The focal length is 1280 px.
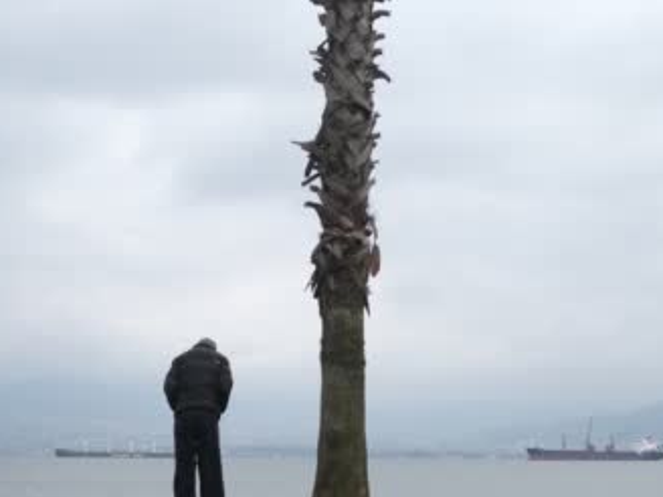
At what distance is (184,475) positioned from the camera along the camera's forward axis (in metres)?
13.4

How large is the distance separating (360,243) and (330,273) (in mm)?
431

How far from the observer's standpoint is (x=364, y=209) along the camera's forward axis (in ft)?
42.8

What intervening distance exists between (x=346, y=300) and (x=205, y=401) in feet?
6.11

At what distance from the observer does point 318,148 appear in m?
13.0

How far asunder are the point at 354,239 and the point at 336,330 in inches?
36.4

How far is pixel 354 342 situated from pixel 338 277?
0.67 meters

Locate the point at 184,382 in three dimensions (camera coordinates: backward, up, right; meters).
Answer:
(-13.42, -1.40, -1.53)

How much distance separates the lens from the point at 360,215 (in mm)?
12998

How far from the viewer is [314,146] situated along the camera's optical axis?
13077 millimetres

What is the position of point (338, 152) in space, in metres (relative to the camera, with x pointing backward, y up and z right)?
(-12.94, 0.97, 0.07)

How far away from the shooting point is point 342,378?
504 inches

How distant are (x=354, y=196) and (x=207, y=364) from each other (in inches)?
94.0

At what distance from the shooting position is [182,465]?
13.4 metres

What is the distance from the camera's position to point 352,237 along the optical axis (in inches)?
505

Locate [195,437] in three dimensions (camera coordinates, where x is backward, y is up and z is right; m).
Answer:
(-13.32, -1.96, -1.41)

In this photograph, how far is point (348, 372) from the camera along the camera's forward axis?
12.8m
